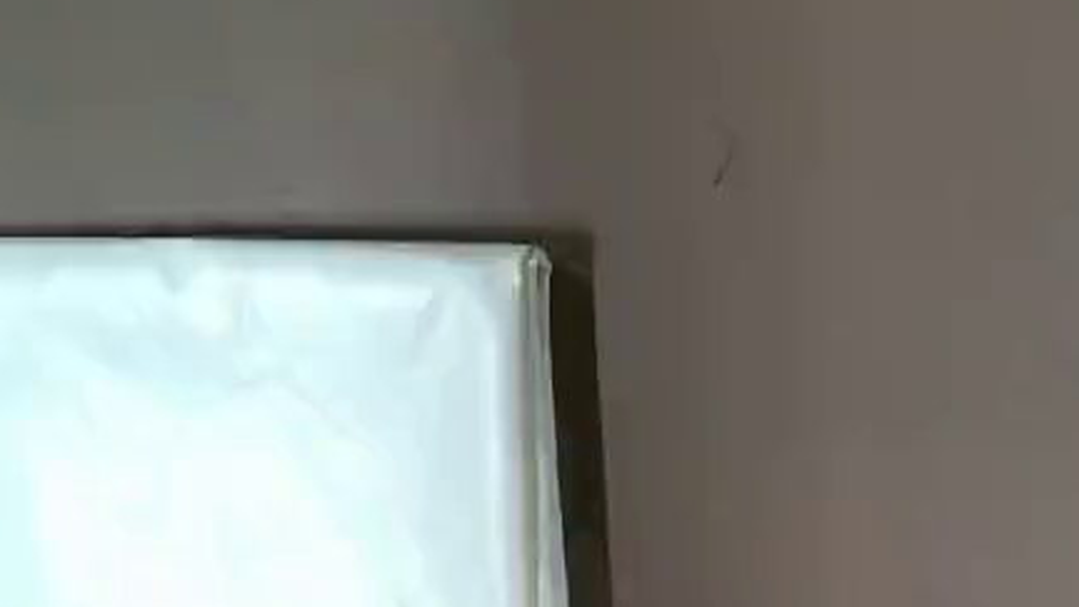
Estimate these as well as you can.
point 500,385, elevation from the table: 2.3cm
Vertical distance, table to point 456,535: 1.6cm
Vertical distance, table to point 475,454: 1.9cm
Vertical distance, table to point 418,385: 1.6cm
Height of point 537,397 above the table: 1.7cm
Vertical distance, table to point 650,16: 0.0cm
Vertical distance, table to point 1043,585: 0.0cm
